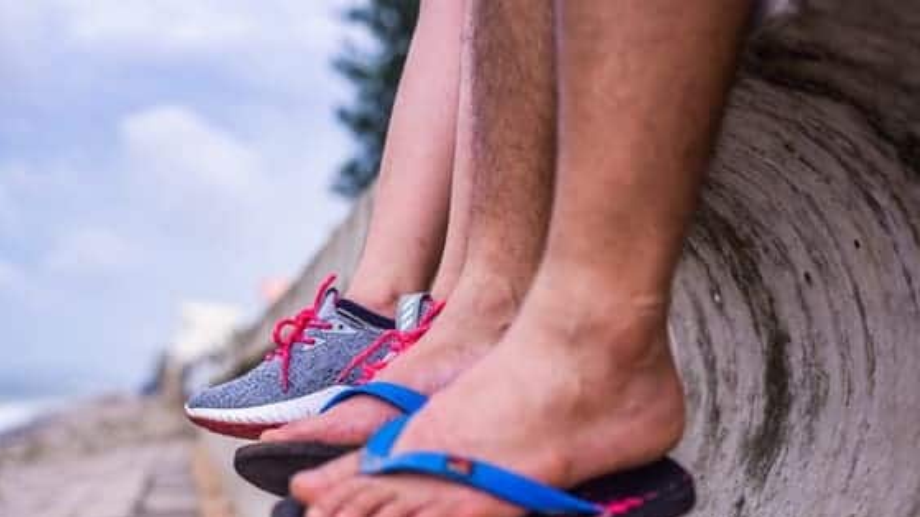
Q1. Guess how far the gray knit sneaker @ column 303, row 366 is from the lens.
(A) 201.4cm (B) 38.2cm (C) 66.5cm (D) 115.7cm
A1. (D) 115.7cm

